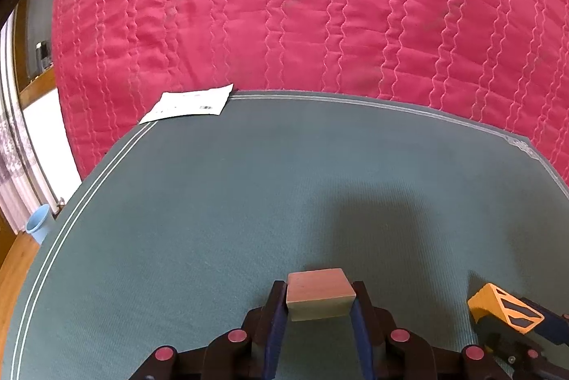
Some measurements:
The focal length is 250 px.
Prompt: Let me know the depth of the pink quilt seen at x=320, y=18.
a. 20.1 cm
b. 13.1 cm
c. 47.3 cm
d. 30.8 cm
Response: d

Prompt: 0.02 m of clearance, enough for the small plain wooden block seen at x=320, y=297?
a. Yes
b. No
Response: b

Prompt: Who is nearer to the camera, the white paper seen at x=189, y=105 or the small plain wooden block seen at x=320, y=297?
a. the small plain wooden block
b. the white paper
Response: a

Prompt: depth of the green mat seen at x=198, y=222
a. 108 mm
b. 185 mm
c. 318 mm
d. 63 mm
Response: b

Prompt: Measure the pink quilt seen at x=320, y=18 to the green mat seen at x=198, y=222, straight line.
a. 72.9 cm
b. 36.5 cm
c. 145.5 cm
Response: b

